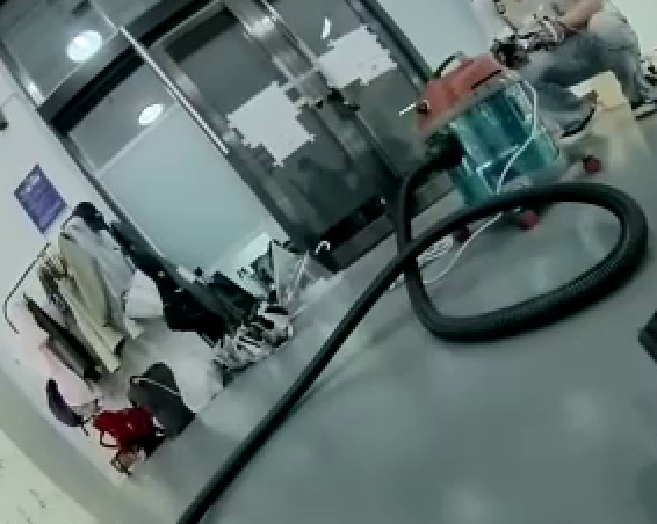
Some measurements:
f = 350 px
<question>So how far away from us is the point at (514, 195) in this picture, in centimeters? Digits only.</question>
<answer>63.2</answer>
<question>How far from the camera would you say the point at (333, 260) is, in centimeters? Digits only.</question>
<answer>275.9</answer>
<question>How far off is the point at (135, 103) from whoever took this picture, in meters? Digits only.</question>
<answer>2.799</answer>
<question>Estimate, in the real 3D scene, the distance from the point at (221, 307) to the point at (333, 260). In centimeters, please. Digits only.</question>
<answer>91.7</answer>
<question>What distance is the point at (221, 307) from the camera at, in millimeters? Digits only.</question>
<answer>2280</answer>
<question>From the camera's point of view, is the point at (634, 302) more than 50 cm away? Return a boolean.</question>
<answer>false</answer>
